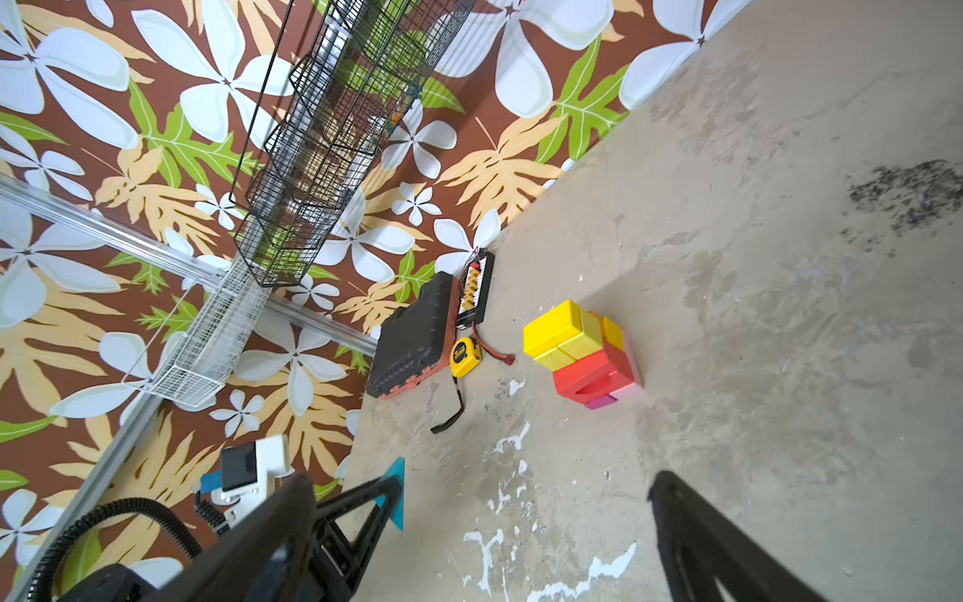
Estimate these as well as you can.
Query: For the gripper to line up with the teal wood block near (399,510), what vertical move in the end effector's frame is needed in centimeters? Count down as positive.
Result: 21.6
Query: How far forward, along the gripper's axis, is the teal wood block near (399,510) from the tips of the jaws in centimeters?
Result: 13.7
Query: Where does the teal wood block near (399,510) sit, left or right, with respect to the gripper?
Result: left
